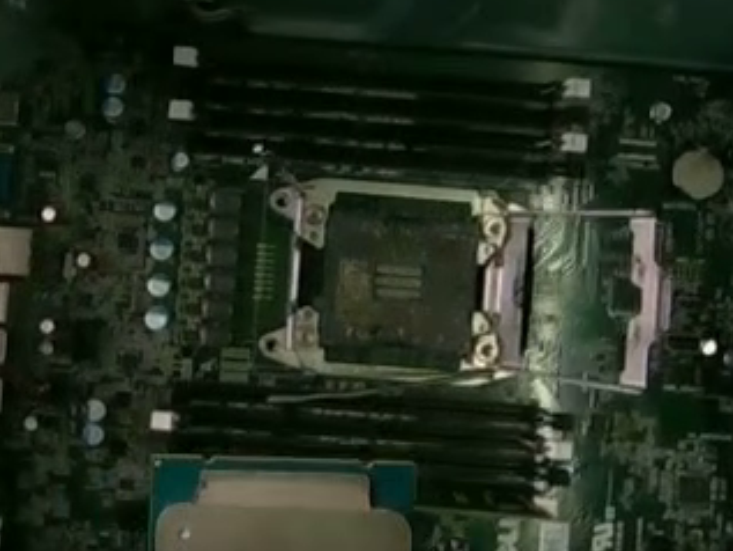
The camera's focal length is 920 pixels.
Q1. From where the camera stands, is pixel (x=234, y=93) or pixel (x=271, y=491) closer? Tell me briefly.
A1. pixel (x=271, y=491)

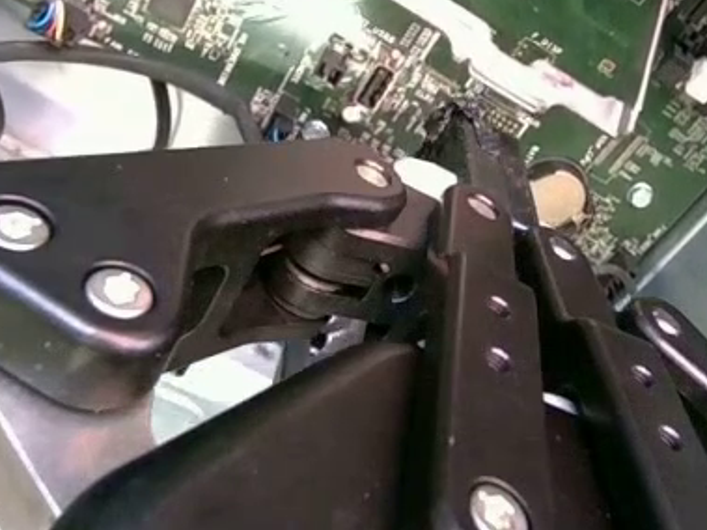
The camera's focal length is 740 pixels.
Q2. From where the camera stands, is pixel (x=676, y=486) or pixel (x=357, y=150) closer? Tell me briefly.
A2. pixel (x=676, y=486)

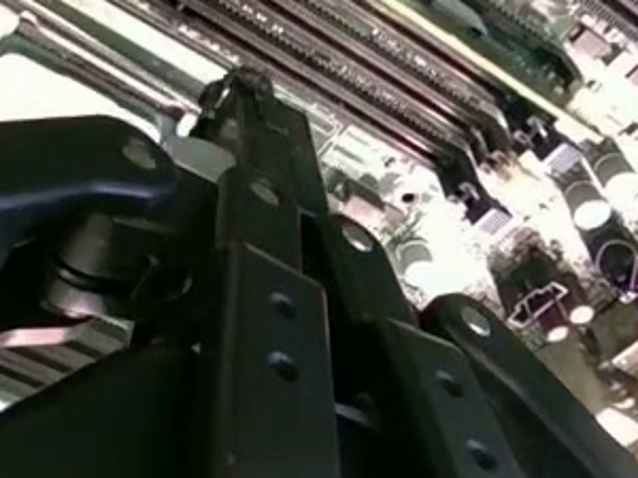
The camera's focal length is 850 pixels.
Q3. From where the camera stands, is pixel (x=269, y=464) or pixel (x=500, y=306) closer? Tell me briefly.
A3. pixel (x=269, y=464)

